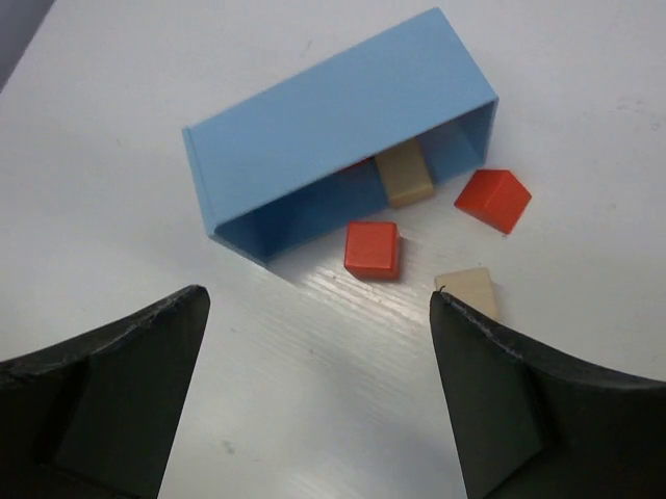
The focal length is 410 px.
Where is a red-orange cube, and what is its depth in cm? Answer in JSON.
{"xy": [373, 241], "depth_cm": 24.3}
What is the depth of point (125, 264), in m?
0.323
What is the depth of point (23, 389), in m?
0.063
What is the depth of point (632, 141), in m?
0.248
